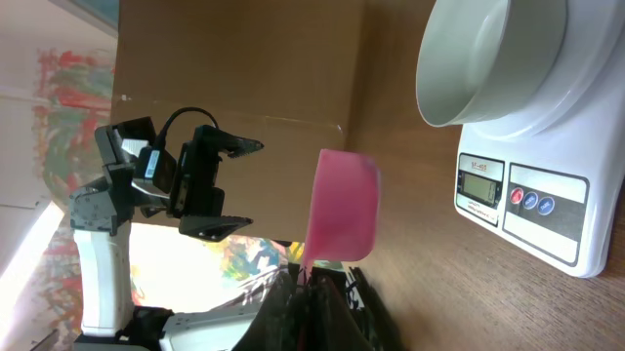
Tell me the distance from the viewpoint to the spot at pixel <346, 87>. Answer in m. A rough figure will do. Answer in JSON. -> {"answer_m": 1.01}
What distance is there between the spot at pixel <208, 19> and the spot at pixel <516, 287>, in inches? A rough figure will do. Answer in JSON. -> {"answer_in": 40}
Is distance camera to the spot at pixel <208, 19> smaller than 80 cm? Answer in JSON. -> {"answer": false}
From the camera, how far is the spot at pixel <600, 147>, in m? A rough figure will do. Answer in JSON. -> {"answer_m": 0.18}
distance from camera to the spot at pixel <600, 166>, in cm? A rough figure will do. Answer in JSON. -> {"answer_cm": 18}
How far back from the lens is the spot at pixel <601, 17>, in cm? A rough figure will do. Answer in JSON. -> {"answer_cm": 17}
